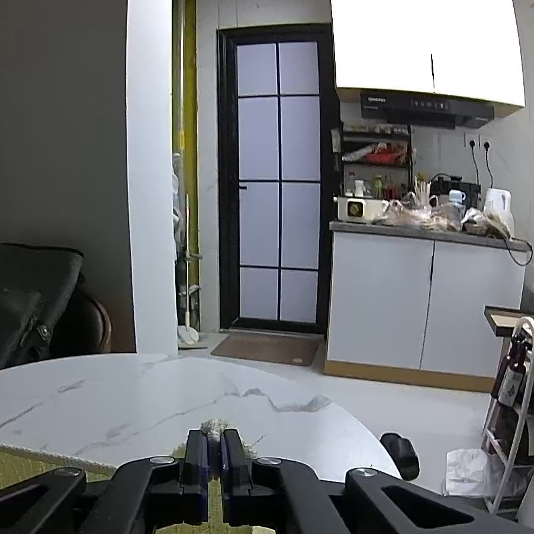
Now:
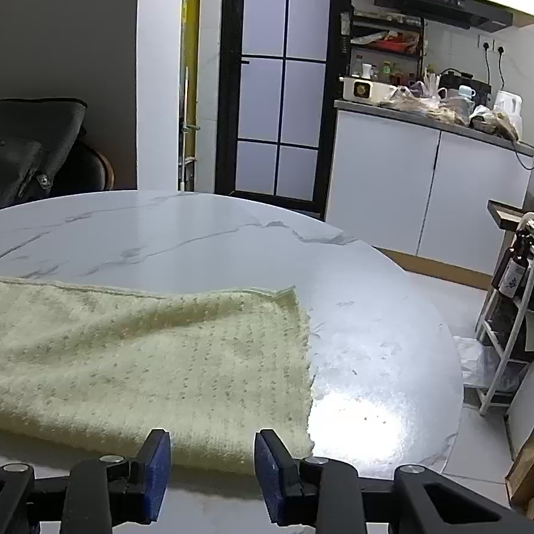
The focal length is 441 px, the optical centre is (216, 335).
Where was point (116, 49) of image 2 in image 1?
[110, 197]
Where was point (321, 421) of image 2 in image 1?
out of view
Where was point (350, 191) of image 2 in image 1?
[350, 312]
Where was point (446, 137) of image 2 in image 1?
[440, 246]
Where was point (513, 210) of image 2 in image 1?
[510, 312]
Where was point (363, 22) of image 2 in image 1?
[353, 137]
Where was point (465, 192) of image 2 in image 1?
[462, 300]
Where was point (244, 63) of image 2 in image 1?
[242, 188]
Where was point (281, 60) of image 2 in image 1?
[277, 183]
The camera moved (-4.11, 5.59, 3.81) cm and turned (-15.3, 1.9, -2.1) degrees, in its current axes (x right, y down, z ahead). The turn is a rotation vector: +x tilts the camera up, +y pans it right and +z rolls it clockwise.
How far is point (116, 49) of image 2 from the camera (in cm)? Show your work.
Match in image 1: (110, 197)
Lens distortion: too large to triangulate
Depth by eye ≈ 79.5 cm
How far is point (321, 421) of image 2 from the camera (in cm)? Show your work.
Match in image 1: out of view, so can't triangulate
Depth by eye ≈ 23.5 cm
